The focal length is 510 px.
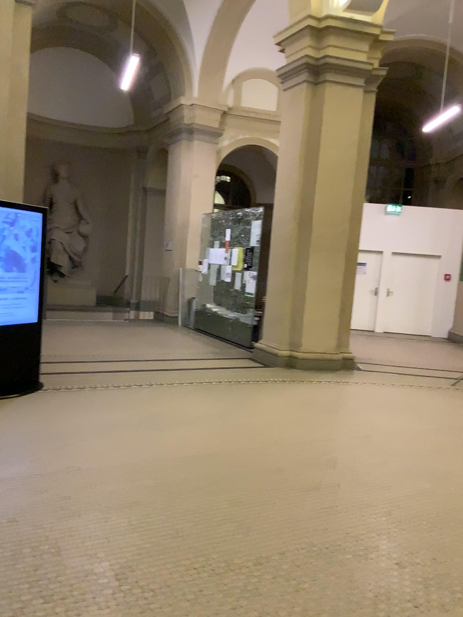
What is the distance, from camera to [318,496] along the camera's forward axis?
124 inches

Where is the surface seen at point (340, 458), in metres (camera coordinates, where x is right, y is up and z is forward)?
(0.82, -1.16, 3.81)

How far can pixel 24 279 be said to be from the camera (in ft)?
16.3

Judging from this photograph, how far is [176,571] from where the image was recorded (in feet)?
7.59

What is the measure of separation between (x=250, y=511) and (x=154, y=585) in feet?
2.71

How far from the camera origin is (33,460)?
11.0 ft

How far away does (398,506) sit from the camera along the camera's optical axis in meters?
3.11

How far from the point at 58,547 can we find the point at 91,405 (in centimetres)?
223

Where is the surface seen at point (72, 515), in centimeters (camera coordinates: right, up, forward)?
(-84, -113, 270)

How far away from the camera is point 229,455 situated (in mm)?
3693

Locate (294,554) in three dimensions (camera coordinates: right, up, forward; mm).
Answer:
(312, -1239, 2506)

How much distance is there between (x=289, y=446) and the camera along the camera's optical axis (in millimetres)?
3979

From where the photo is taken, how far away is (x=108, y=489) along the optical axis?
303cm

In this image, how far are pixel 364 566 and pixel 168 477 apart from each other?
1.32 m

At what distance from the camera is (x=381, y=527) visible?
2828 millimetres
